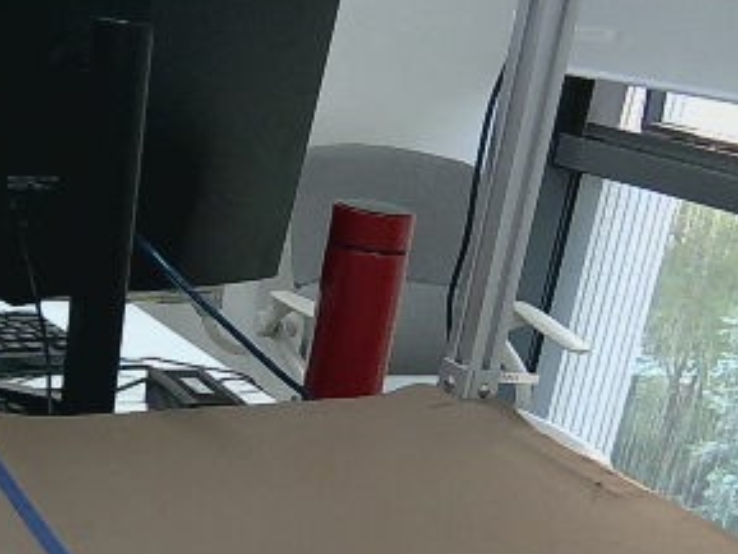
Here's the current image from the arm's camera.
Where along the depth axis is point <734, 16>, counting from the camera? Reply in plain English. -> In camera coordinates, point <734, 16> has a depth of 219.4 centimeters.
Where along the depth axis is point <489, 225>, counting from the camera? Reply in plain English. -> In camera coordinates, point <489, 225> has a depth of 84.1 centimeters.
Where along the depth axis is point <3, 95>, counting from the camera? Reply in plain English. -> In camera coordinates, point <3, 95> has a depth of 76.2 centimeters.
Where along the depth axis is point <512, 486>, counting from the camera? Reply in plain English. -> In camera coordinates, point <512, 486> has a depth of 72.3 centimeters.
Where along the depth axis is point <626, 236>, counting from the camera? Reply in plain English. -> In camera coordinates, point <626, 236> has a depth of 257.2 centimeters.
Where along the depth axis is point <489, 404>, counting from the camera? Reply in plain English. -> In camera coordinates, point <489, 404> has a depth of 86.3 centimeters.
